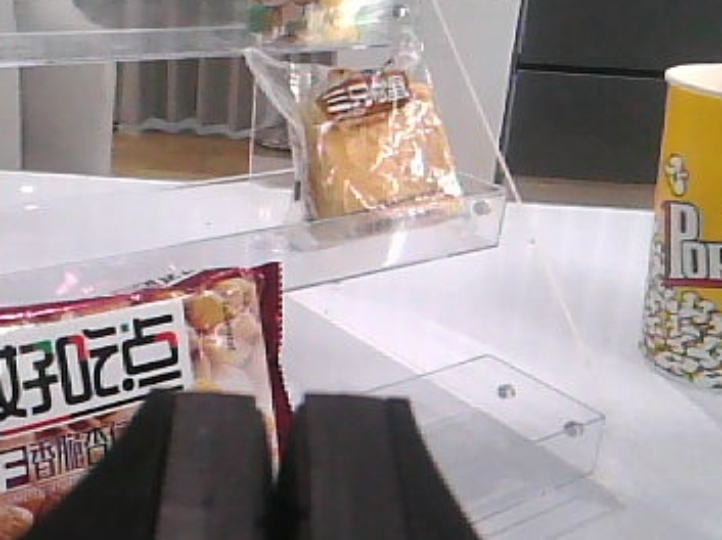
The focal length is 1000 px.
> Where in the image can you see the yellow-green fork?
No yellow-green fork in this image
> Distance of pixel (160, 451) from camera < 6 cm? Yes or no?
No
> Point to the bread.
(375, 146)
